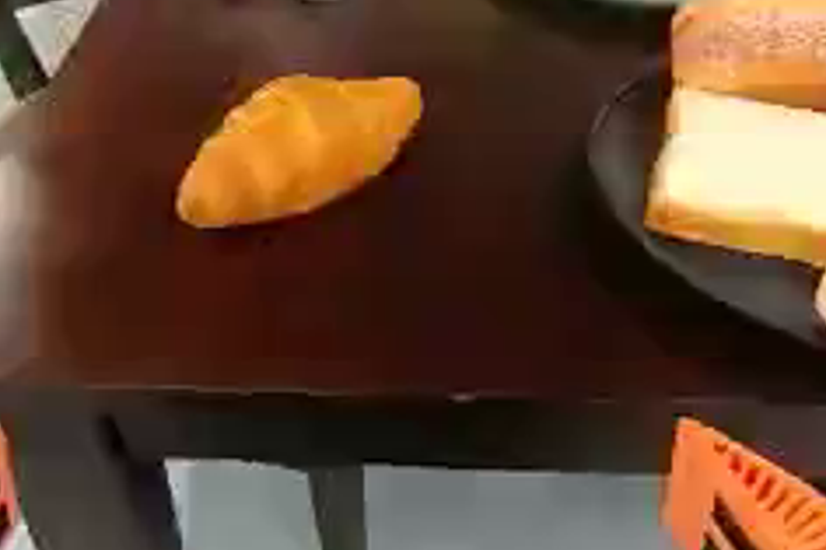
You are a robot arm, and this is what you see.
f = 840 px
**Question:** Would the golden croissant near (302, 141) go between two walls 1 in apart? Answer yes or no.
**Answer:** no

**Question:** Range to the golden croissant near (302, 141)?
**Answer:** 14.8 in

